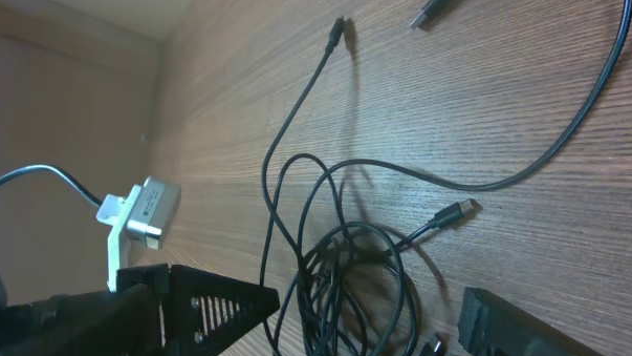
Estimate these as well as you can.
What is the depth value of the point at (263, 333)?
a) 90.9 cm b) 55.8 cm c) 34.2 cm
c
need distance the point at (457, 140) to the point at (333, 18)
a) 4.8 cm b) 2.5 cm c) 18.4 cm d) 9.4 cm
c
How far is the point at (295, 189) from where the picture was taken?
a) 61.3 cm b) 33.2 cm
b
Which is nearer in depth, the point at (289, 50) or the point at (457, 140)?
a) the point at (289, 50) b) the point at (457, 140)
b
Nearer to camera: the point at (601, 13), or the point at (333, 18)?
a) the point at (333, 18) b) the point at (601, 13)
b
